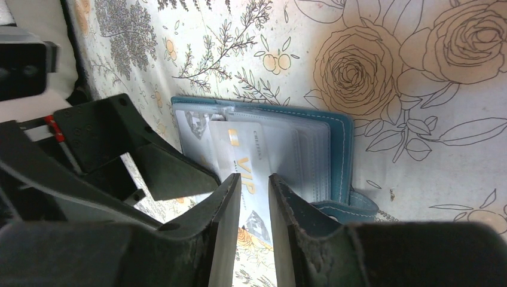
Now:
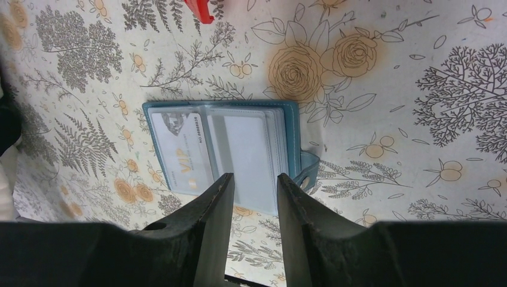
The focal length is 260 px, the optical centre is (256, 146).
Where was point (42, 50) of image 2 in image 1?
[100, 35]
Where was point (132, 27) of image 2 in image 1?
[164, 6]
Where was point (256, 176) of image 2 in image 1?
hidden
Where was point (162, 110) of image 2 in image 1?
[185, 107]
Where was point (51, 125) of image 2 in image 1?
hidden
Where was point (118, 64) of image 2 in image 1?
[153, 50]
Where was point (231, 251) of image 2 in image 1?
[255, 283]
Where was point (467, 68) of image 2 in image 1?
out of view
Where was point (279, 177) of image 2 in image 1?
on the gripper
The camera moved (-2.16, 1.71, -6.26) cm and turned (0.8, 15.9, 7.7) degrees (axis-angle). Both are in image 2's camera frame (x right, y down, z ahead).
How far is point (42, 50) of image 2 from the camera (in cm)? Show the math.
Match in image 1: (100, 35)
Lens distortion: small
Without the rotation = (100, 35) rotated by (-0.8, -15.9, -7.7) degrees = (-39, 44)
Parallax in x = -39 - 42 = -81 px
Pixels from centre = -39 - 256 = -295 px
Depth = (focal length * move right - pixels from centre * move ahead) / parallax = (260 * (-2.16) - (-295) * (-6.26)) / (-81) = (-561.6 - 1846.7) / (-81) = -2408.3 / (-81) = 29.7 cm
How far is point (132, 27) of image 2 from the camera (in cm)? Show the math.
Match in image 1: (164, 6)
Lens distortion: small
Without the rotation = (164, 6) rotated by (-0.8, -15.9, -7.7) degrees = (50, 9)
Parallax in x = 50 - 132 = -82 px
Pixels from centre = 50 - 256 = -206 px
Depth = (focal length * move right - pixels from centre * move ahead) / parallax = (260 * (-2.16) - (-206) * (-6.26)) / (-82) = (-561.6 - 1289.56) / (-82) = -1851.16 / (-82) = 22.6 cm
